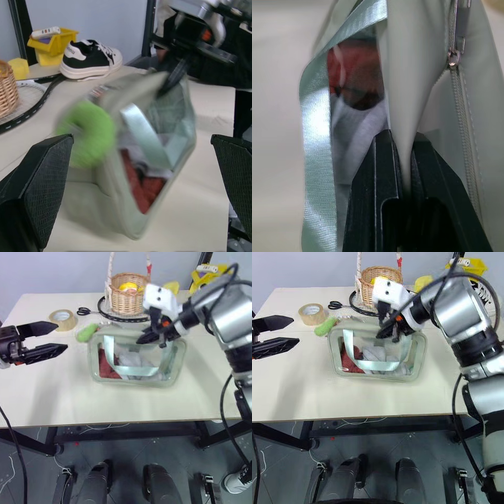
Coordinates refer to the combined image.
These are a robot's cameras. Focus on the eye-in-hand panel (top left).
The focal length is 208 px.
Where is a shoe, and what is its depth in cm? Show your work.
Pixel: (88, 55)
Endpoints: (91, 39), (91, 79)
Apparent size = 79 - 39 = 40 px
Actual size ~ 13.6 cm
Depth = focal length * actual size / apparent size = 208 * 13.6 / 40 = 70.7 cm
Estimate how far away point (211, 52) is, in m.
0.266
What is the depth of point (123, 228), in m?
0.208
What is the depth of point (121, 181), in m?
0.196
